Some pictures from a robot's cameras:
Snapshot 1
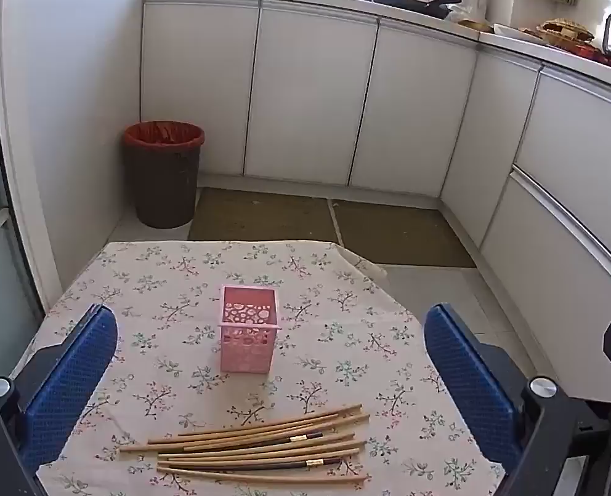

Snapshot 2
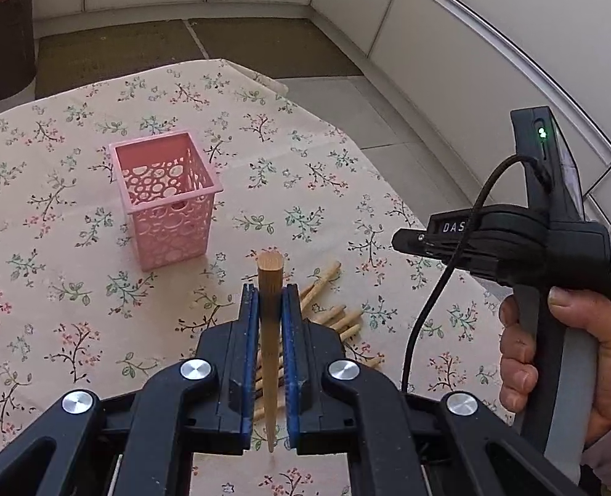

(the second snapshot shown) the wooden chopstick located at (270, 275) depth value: 11.5 cm.
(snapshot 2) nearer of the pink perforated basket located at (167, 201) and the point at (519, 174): The pink perforated basket located at (167, 201).
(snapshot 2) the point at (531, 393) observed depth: 17.0 cm.
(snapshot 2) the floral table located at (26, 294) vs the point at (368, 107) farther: The point at (368, 107).
